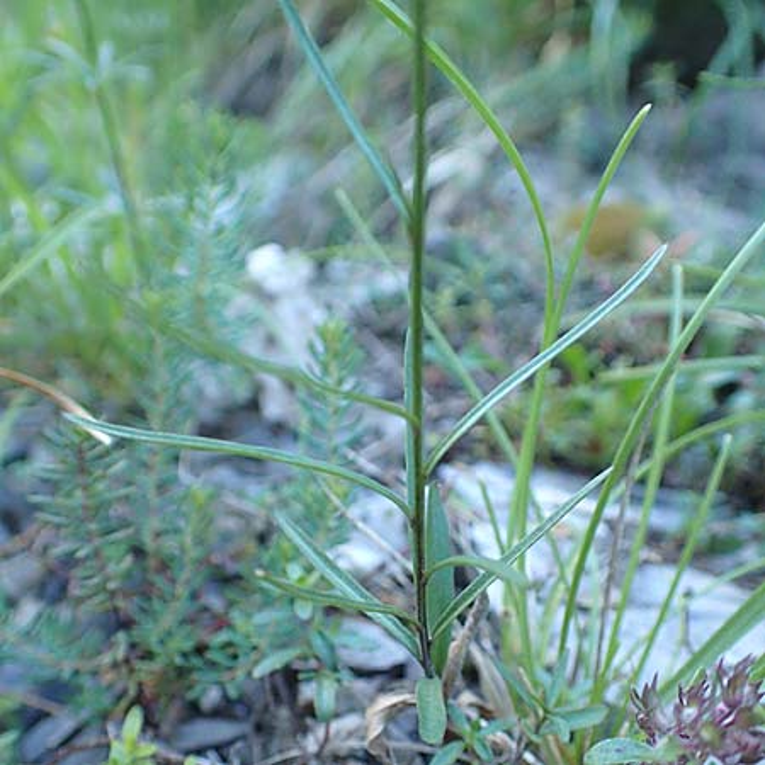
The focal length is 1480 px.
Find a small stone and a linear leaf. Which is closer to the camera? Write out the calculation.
Small stone: at (208, 733), depth: about 20.8 cm
Linear leaf: at (238, 453), depth: about 15.4 cm
Depths: 15.4 < 20.8
Closer: linear leaf
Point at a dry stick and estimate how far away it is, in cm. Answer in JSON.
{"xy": [621, 532], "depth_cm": 19.0}
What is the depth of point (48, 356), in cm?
26.8
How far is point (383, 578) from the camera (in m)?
0.225
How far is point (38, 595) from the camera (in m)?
0.229
